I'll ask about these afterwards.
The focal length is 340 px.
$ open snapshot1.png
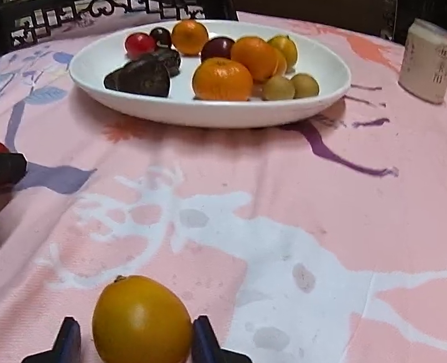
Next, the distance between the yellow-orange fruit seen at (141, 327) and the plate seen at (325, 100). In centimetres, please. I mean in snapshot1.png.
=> 19.7cm.
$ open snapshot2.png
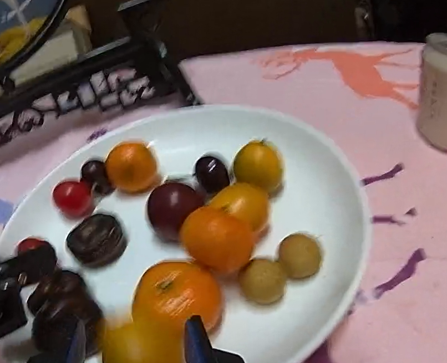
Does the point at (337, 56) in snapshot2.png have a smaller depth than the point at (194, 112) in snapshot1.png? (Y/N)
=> N.
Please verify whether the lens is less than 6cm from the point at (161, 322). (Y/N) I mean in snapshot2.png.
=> N.
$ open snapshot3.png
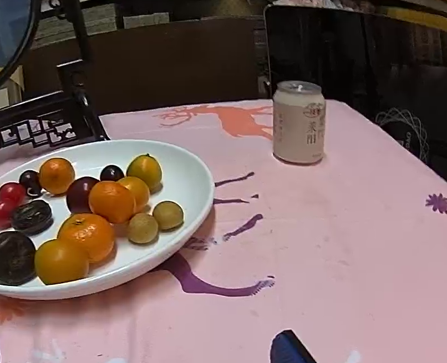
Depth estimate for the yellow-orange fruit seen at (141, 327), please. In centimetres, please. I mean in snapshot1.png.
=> 10.1cm.
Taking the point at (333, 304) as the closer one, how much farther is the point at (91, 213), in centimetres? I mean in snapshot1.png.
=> 3.2cm.
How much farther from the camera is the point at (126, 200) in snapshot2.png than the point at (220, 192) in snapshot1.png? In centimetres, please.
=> 7.0cm.
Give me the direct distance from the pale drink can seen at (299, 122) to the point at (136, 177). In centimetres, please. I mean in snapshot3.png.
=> 19.7cm.
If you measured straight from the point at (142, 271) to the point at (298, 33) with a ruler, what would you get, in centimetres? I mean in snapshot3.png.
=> 101.6cm.
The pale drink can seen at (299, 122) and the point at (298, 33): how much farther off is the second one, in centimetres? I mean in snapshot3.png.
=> 63.5cm.
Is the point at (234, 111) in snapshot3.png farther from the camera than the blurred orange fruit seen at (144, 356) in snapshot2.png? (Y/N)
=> Y.
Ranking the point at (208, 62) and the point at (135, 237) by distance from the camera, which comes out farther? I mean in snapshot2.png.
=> The point at (208, 62).
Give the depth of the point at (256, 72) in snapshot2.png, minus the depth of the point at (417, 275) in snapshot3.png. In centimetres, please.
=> 18.5cm.
